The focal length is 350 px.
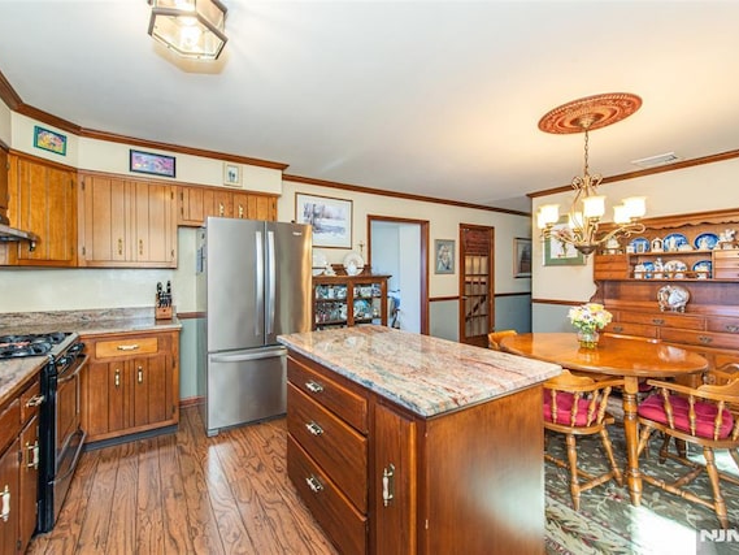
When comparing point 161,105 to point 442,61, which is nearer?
point 442,61

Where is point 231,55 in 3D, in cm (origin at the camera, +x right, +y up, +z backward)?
(-74, 119, -186)

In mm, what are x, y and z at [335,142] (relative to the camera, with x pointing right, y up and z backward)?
(-304, 1204, -3095)

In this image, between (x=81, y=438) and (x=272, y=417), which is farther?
(x=272, y=417)

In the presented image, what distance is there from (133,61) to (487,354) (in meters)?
2.45

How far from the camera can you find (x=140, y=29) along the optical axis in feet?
5.46

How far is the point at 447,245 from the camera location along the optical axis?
554 centimetres

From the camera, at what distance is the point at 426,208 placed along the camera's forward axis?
533 cm

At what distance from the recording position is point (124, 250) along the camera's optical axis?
9.70 ft

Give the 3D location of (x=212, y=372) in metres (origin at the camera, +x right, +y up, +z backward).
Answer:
(-1.31, -0.79, -2.87)

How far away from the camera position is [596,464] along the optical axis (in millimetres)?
2448

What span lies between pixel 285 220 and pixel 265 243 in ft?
3.50

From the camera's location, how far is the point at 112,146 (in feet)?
9.51

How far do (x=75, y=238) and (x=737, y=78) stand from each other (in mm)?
4703

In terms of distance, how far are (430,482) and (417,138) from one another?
8.80 ft

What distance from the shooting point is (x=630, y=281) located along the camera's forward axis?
13.1 feet

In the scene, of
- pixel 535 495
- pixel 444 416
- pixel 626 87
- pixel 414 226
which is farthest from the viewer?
pixel 414 226

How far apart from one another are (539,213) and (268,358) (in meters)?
2.66

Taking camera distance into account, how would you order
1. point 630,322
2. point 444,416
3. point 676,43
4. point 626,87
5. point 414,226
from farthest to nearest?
1. point 414,226
2. point 630,322
3. point 626,87
4. point 676,43
5. point 444,416

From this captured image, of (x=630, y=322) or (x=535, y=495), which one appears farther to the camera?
(x=630, y=322)

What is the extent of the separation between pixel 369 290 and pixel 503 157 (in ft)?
6.83

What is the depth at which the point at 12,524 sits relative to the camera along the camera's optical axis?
4.57 ft

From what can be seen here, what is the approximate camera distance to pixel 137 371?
2663 mm
